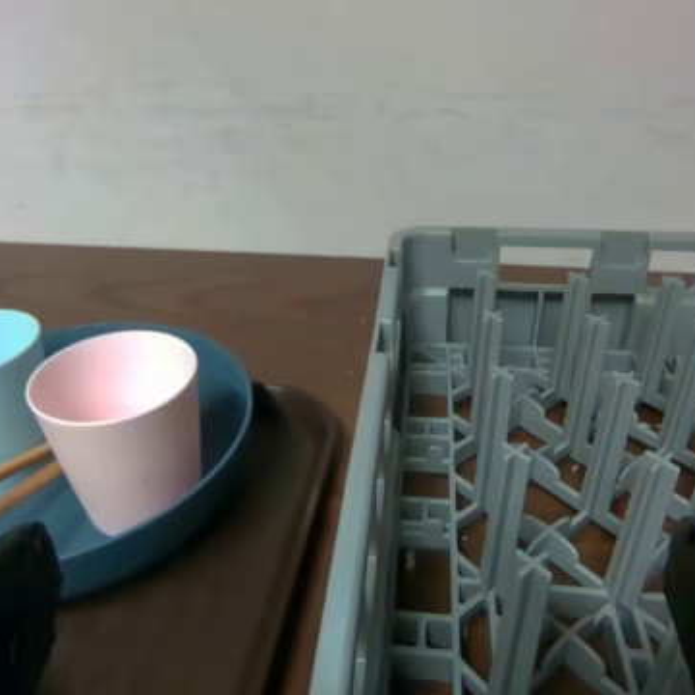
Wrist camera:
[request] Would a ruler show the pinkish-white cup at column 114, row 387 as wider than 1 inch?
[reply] yep
